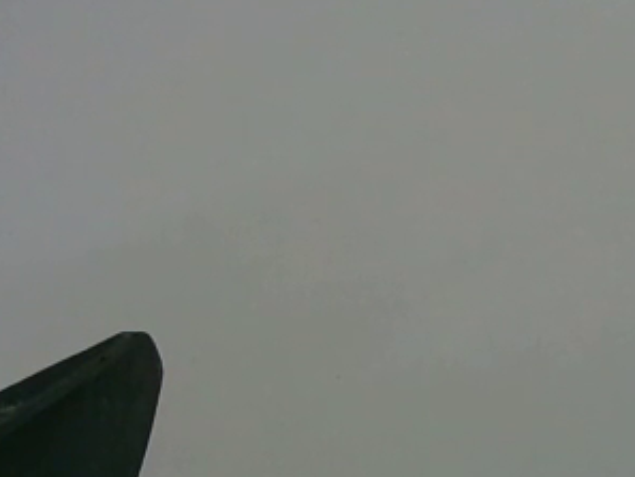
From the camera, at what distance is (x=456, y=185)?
36.8cm

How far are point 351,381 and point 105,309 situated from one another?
134mm

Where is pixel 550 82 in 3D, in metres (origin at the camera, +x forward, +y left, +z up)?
(0.367, -0.105, 0.070)

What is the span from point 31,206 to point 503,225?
251mm

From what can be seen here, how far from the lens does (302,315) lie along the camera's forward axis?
37.5cm

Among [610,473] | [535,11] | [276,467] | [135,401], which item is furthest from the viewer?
[535,11]

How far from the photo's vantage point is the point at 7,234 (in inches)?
18.06

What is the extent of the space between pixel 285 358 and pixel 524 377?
0.106 metres

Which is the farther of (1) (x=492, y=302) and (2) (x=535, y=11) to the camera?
(2) (x=535, y=11)

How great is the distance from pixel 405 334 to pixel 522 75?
0.129 m

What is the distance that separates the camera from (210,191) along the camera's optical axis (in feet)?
1.373

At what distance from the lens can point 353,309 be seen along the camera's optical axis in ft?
1.203

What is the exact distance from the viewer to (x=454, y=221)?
36.2 centimetres

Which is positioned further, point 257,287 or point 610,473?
point 257,287

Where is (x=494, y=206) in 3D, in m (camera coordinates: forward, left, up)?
(0.357, -0.077, 0.014)

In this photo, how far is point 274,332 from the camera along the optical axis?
378mm

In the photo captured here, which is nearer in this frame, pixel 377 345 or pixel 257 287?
pixel 377 345

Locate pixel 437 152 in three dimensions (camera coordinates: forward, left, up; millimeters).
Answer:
(377, -55, 39)

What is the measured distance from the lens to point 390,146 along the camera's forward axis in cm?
38.8

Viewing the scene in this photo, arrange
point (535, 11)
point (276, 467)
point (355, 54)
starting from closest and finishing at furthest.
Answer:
1. point (276, 467)
2. point (535, 11)
3. point (355, 54)

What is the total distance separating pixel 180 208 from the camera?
0.422m

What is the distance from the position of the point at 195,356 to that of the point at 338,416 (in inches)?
3.02

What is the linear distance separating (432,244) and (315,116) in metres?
0.093
